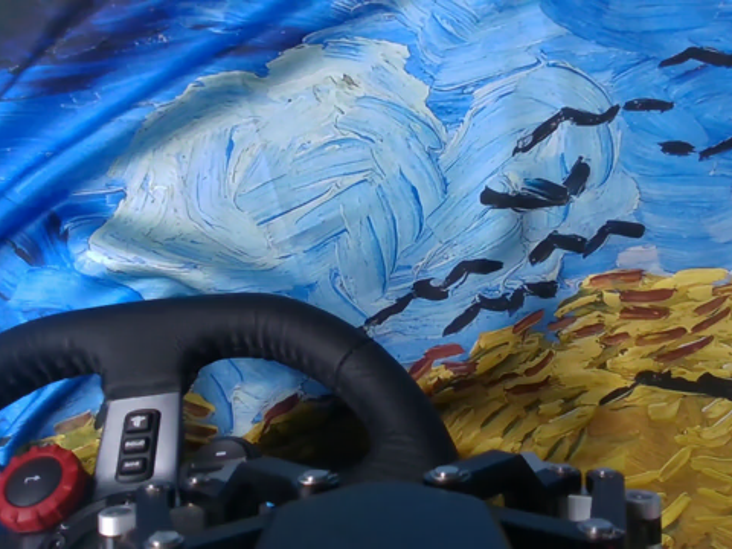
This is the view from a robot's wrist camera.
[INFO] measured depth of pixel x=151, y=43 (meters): 0.415
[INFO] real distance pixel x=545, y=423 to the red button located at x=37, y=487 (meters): 0.275
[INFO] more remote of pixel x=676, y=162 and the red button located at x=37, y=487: pixel x=676, y=162
